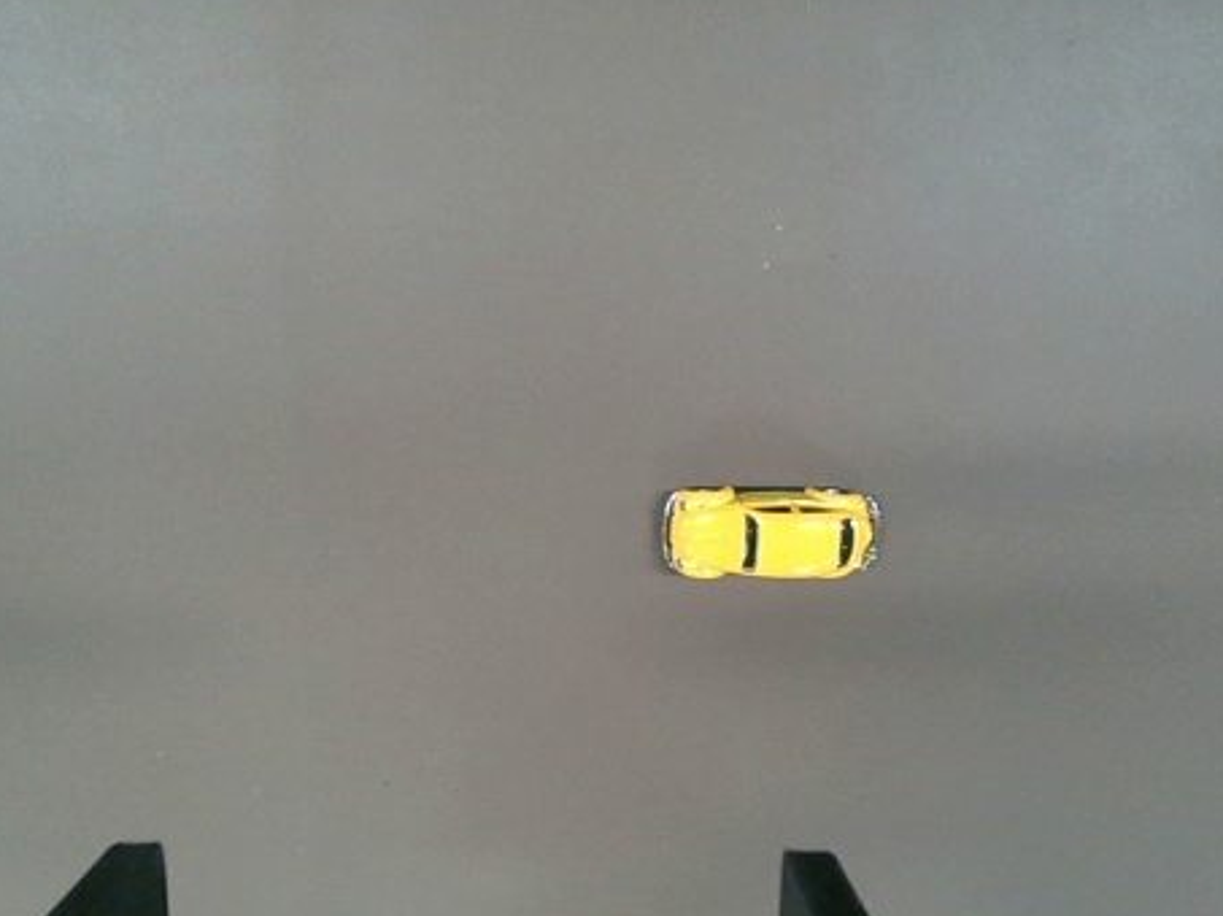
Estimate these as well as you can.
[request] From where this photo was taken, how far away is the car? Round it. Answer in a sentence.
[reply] The picture puts the car at a depth of 53 cm.
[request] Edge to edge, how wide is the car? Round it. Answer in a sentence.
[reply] The breadth of the car is about 5 cm.
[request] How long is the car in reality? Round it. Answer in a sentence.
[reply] The estimate for the length of the car is 11 cm.
